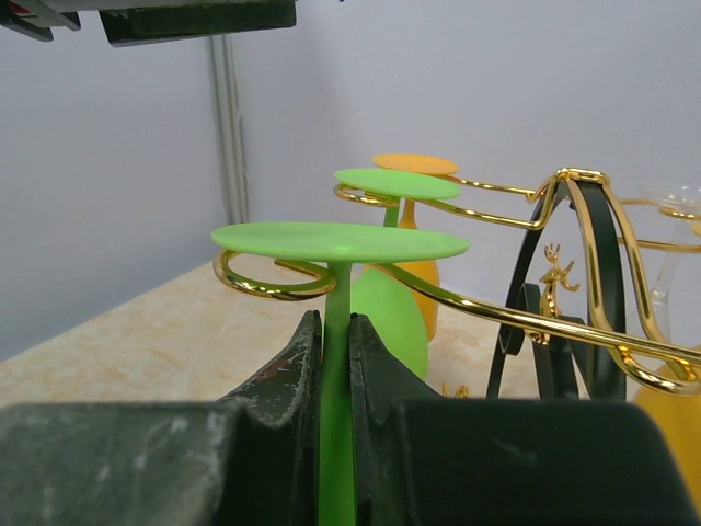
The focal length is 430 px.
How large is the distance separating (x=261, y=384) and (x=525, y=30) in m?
0.57

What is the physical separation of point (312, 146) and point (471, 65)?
0.954ft

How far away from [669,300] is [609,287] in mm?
492

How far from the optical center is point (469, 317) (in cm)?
62.1

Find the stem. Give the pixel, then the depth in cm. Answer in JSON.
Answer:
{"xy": [335, 373], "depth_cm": 12.7}

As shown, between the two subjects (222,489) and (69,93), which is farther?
(69,93)

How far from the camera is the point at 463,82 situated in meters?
0.57

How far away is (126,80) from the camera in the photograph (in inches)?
24.60

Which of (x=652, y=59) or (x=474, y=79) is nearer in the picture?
(x=652, y=59)

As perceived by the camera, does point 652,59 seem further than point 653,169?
No

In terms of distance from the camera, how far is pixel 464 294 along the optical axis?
68.4 centimetres

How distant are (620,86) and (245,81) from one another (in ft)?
1.88

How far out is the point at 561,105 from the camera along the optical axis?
0.52 metres

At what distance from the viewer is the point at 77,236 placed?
2.033ft

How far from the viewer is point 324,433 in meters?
0.13

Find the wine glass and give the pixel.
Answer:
(340,241)

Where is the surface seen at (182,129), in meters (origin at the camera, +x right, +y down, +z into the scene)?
(-0.285, -0.232, 0.724)

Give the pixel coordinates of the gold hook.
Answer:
[268, 287]

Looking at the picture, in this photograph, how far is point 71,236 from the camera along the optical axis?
612 mm

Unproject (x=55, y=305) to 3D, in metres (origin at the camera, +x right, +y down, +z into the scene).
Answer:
(-0.427, 0.056, 0.614)
